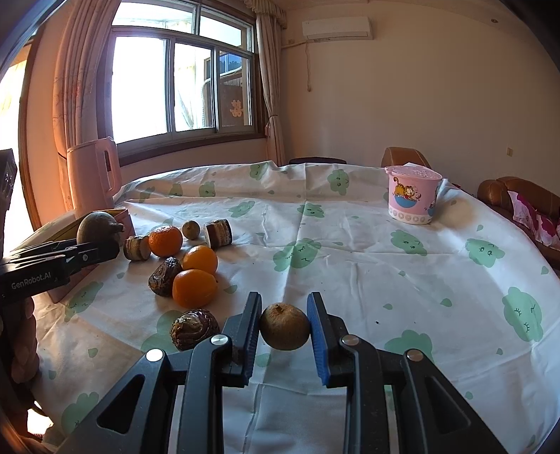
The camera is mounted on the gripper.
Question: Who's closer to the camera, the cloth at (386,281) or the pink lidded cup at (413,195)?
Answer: The cloth

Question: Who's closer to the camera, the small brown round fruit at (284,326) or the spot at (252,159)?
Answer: The small brown round fruit at (284,326)

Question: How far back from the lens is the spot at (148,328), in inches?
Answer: 5.7 in

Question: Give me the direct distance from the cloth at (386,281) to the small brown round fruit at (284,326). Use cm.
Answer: 14.0 cm

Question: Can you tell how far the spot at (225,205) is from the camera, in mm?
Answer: 417 mm

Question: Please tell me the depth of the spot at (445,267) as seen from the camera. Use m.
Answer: 0.197 m

